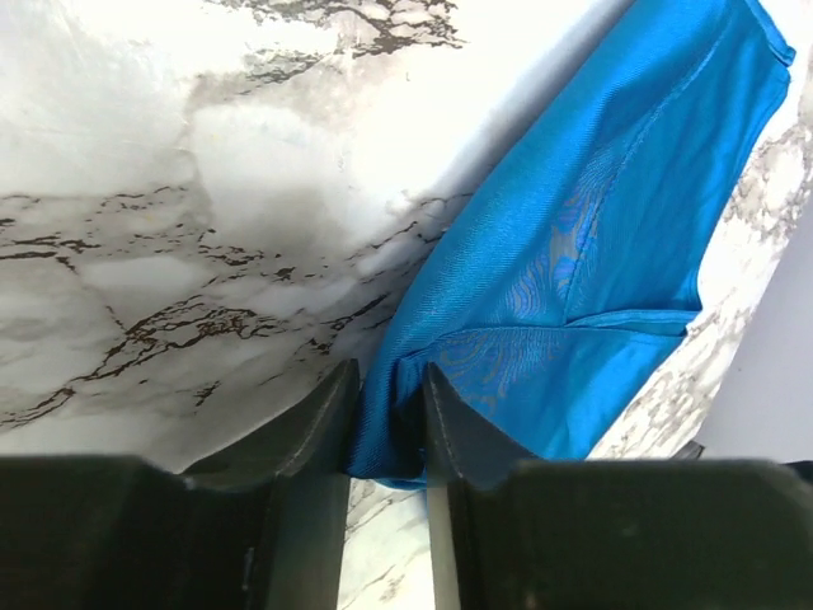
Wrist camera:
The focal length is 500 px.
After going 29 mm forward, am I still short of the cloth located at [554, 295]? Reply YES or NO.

YES

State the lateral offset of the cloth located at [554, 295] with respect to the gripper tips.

Probably 0.069 m right.

